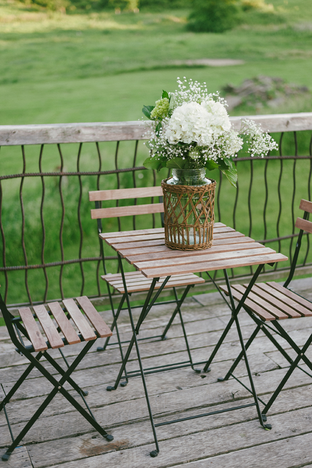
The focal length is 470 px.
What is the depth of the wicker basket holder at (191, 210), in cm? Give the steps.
Opposite edges: (188, 185), (188, 250)
Actual size ≈ 30.2 cm
Size in pixels = 250 - 185 = 65 px
Depth = focal length × actual size / size in pixels = 470 × 30.2 / 65 = 218.4 cm
